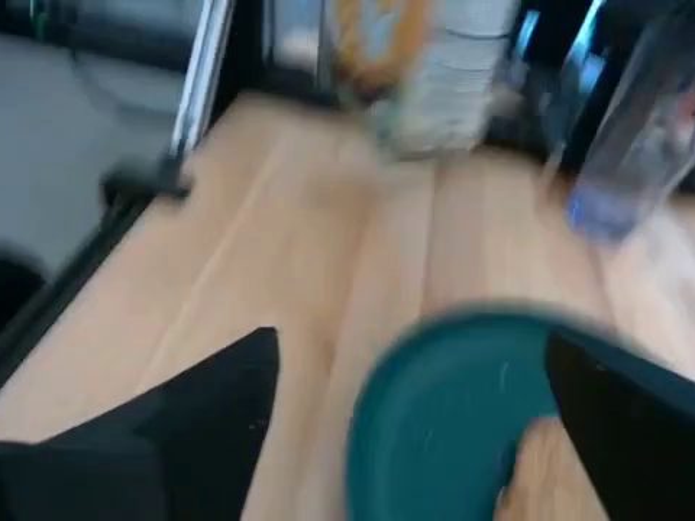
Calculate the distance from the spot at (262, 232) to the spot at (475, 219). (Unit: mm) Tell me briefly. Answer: roughly 167 mm
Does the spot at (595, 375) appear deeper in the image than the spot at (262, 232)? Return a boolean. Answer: False
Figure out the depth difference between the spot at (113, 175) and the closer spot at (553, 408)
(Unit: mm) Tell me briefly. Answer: 105 mm more distance.
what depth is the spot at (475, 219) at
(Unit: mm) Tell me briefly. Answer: 369 mm from the camera.
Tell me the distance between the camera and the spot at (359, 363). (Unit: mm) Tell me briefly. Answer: 261 mm from the camera.
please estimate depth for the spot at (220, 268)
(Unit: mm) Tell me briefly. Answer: 300 mm or so.
